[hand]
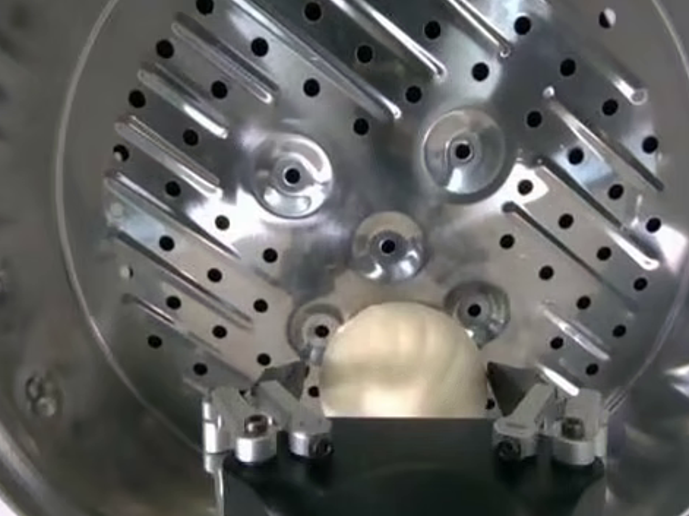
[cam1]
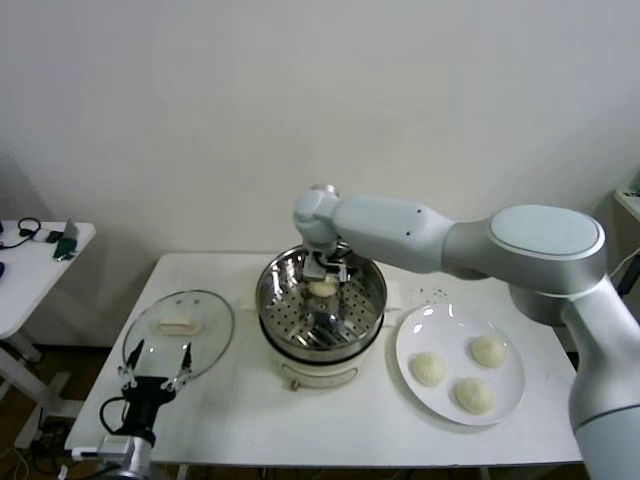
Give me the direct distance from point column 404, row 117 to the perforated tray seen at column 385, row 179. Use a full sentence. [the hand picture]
The vector from point column 404, row 117 to the perforated tray seen at column 385, row 179 has a length of 2.6cm.
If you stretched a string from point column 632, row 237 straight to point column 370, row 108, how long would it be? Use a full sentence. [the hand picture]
Point column 370, row 108 lies at a distance from point column 632, row 237 of about 12.8cm.
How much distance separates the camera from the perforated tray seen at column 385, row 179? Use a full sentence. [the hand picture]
From the lens, the perforated tray seen at column 385, row 179 is about 20.6cm away.
